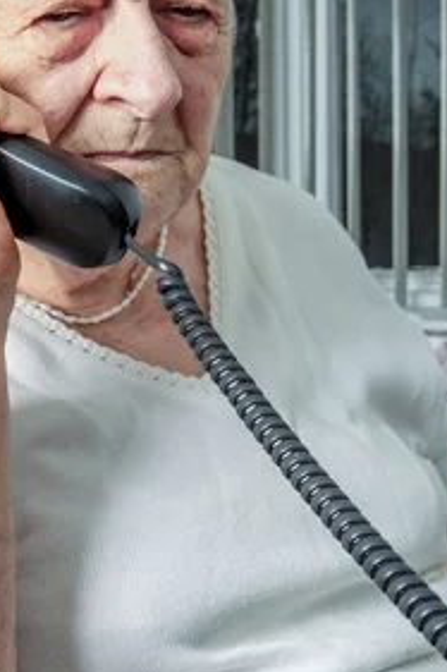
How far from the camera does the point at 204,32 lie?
1.05m

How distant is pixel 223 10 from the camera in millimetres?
1066

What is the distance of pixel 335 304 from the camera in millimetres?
1237

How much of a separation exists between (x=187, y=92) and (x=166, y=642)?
1.16 ft

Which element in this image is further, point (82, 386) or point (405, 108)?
point (405, 108)

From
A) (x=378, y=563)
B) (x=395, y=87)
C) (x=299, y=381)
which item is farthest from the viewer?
(x=395, y=87)

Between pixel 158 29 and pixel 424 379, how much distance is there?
388mm

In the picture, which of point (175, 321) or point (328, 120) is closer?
point (175, 321)

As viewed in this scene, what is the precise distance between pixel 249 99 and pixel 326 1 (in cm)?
26

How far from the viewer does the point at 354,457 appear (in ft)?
3.63

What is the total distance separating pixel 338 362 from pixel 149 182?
0.83 feet

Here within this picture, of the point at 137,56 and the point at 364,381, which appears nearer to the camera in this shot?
the point at 137,56

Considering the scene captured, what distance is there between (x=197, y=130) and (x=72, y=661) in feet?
1.16

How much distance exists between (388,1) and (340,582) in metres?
2.28

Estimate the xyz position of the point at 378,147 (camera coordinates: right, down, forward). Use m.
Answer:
(0.31, -0.38, 3.17)

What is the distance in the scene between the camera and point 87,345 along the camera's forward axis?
3.36ft

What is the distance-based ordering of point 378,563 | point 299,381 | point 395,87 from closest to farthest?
point 378,563
point 299,381
point 395,87

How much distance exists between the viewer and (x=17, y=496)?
92 centimetres

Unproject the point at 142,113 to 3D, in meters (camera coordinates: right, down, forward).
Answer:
(-0.05, -0.14, 0.98)

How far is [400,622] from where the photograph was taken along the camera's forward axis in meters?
1.02

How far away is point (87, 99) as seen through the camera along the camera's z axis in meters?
0.98

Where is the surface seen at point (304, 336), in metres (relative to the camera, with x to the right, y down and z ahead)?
(0.06, 0.00, 1.18)

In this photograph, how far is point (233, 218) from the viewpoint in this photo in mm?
1233
